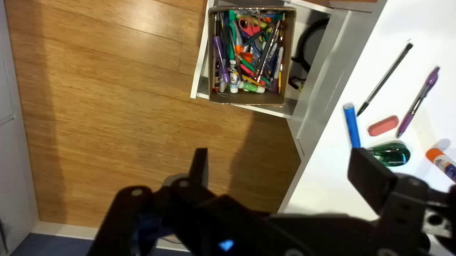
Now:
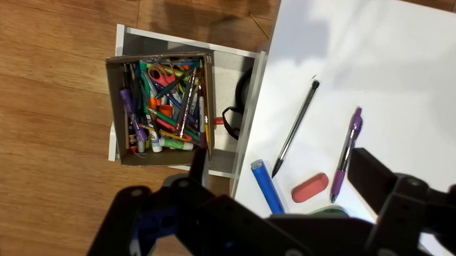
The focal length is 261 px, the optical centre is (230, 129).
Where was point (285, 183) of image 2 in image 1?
[365, 121]
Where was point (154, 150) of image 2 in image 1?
[232, 91]
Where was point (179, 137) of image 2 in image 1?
[255, 81]
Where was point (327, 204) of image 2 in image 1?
[393, 139]
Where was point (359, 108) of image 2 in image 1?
[437, 67]
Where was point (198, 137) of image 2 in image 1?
[270, 82]
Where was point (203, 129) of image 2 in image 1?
[276, 76]
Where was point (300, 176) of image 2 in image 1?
[377, 116]
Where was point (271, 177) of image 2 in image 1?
[356, 116]
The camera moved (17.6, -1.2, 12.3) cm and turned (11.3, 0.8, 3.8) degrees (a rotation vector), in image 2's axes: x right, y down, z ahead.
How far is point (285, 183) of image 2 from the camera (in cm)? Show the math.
Match in image 1: (365, 121)
Lens distortion: small
Without the rotation = (365, 121) rotated by (-11.3, -0.8, -3.8) degrees = (363, 164)
Shift in x = 363 - 285 = 78 px
Pixels from centre = 363 - 230 = 133 px
Depth = (focal length × move right - pixels from centre × move ahead) / shift = (261 × 17.6 - 133 × 12.3) / 78 = (4593.6 - 1635.9) / 78 = 2957.7 / 78 = 37.9 cm
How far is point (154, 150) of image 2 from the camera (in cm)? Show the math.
Match in image 1: (232, 91)
Lens distortion: small
Without the rotation = (232, 91) rotated by (-11.3, -0.8, -3.8) degrees = (228, 143)
Shift in x = 228 - 154 = 74 px
Pixels from centre = 228 - 230 = -2 px
Depth = (focal length × move right - pixels from centre × move ahead) / shift = (261 × 17.6 - (-2) × 12.3) / 74 = (4593.6 - (-24.6)) / 74 = 4618.2 / 74 = 62.4 cm
